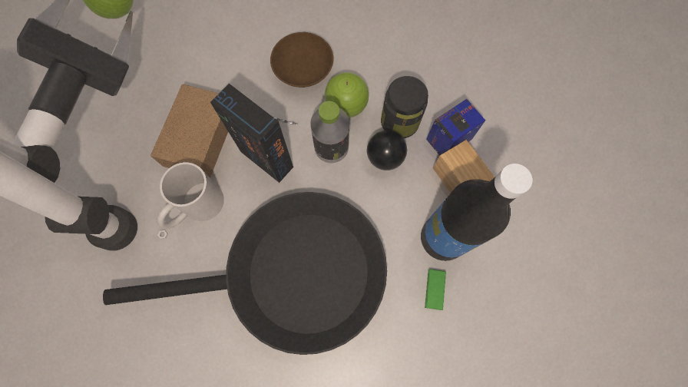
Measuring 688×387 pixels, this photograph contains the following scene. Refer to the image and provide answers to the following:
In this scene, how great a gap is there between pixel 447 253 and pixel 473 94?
315mm

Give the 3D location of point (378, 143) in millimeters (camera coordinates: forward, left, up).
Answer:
(667, -54, 78)

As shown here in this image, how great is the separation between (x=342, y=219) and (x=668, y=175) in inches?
22.06

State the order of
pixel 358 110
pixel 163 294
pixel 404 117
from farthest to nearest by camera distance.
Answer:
pixel 358 110
pixel 404 117
pixel 163 294

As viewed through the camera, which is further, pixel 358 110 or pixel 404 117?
pixel 358 110

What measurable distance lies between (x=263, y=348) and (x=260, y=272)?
0.114 m

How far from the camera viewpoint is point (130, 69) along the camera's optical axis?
777mm

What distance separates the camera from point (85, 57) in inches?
22.68

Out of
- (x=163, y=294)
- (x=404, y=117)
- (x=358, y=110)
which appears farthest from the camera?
(x=358, y=110)

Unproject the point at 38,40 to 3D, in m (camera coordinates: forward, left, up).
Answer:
(0.546, 0.396, 0.198)

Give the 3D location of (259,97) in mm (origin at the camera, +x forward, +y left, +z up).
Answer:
(761, 152, 174)

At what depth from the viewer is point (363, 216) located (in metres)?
0.651

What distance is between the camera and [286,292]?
2.160 feet

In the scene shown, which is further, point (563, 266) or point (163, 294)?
point (563, 266)

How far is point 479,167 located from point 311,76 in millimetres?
340

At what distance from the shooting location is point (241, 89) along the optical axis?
765 millimetres

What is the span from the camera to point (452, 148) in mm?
669

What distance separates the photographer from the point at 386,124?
2.328ft

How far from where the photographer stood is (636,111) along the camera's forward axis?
753 mm

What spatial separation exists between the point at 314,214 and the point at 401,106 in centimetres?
22.1

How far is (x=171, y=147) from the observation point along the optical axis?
0.678 m

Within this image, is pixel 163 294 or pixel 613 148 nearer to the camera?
pixel 163 294

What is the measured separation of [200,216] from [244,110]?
8.04 inches
